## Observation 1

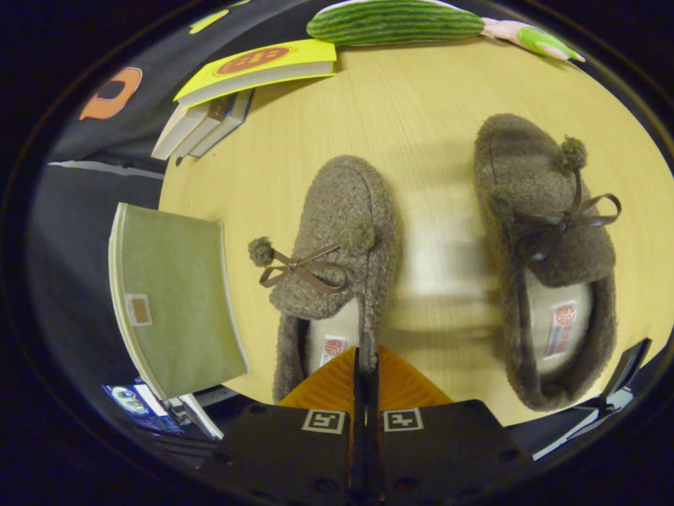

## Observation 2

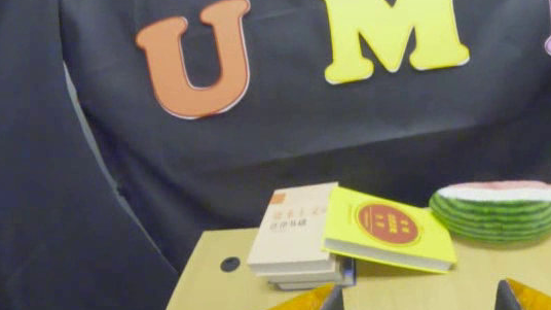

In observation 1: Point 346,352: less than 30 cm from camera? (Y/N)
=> Y
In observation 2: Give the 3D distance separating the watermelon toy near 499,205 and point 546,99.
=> Close to 43.4 cm.
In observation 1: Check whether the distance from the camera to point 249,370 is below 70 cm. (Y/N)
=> Y
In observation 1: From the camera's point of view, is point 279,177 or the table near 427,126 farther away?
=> Point 279,177 is farther.
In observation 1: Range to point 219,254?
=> Estimated at 31.6 cm.
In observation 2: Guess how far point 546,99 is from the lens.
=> Somewhere near 66.4 cm.
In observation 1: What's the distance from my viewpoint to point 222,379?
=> About 25.6 cm.
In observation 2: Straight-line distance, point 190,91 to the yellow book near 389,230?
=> Somewhere around 65.6 cm.
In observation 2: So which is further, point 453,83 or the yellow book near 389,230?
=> point 453,83
